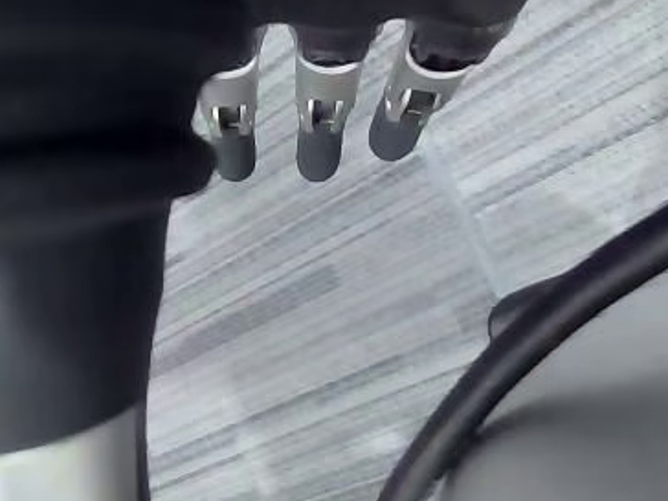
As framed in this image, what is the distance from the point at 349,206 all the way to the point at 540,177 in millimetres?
195

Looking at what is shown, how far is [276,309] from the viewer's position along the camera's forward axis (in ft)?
2.26

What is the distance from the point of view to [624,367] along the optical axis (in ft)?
0.55

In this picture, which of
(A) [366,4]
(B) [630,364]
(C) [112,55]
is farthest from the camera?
(B) [630,364]

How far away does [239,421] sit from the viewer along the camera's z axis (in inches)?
27.99

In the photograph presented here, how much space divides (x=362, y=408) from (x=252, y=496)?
20.2 cm

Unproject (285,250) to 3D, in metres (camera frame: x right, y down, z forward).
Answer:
(-0.060, 0.000, 0.684)

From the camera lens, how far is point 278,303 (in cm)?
68.9

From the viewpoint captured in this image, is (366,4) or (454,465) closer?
(366,4)

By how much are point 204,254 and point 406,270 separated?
0.845ft

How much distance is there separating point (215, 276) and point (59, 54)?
2.217 ft

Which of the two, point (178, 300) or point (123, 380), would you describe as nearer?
point (123, 380)

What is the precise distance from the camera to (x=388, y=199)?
25.74 inches

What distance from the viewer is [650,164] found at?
593 millimetres

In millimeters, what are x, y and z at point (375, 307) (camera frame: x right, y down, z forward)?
(46, 67, 657)

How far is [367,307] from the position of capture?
66.0 centimetres

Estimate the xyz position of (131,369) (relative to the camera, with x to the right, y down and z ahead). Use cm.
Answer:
(-2.6, 1.5, 6.8)

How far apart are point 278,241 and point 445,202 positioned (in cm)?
19.7

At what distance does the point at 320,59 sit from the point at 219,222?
0.57 metres

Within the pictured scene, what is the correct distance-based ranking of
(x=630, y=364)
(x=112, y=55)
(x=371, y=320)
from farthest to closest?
(x=371, y=320) → (x=630, y=364) → (x=112, y=55)

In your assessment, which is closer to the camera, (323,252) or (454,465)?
(454,465)

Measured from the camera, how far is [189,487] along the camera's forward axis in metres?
0.73

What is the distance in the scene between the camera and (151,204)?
60 millimetres
